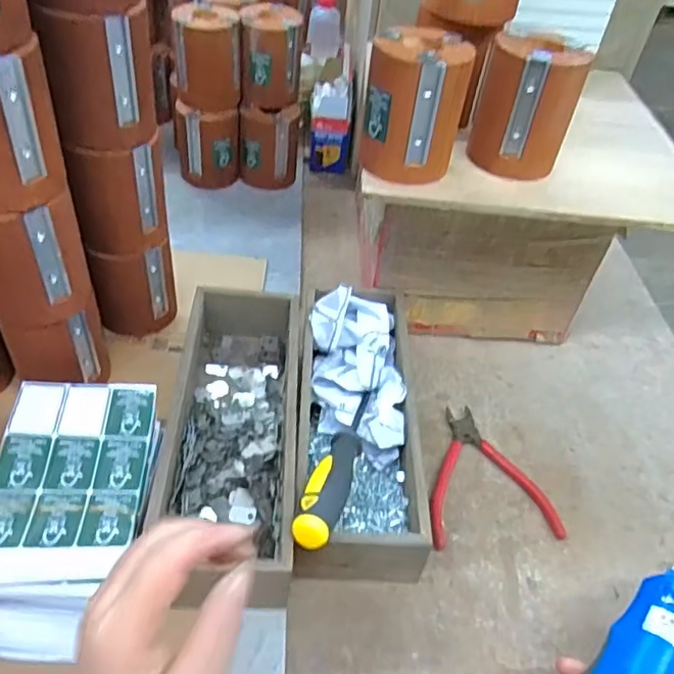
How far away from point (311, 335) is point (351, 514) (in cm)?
17.1

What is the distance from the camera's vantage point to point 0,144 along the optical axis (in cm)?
38.5

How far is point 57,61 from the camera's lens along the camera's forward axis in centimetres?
44.0

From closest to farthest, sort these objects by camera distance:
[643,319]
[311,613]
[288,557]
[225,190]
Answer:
[288,557] → [311,613] → [643,319] → [225,190]

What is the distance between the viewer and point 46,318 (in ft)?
1.585

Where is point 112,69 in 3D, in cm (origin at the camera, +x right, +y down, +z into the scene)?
(-16.7, -19.9, 45.3)

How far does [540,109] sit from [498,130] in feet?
0.117

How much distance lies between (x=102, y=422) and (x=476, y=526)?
12.37 inches

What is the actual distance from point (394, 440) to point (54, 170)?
329mm

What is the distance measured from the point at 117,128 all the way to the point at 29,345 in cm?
19.6

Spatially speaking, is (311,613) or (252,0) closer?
(311,613)

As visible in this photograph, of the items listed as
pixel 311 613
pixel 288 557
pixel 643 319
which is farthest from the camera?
pixel 643 319

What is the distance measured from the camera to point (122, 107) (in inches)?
18.67

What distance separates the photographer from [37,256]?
439mm

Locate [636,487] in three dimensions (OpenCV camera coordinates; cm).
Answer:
(27.5, 13.8, 55.9)

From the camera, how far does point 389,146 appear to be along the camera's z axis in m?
0.485

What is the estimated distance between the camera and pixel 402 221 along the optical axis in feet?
1.877

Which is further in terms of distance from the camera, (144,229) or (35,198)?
(144,229)

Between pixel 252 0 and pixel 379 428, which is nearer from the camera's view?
pixel 379 428

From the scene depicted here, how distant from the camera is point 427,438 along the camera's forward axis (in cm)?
57.2

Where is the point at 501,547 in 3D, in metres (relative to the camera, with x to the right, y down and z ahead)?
(0.136, 0.174, 0.501)

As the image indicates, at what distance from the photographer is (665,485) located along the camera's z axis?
0.561 m

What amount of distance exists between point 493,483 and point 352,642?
0.190m
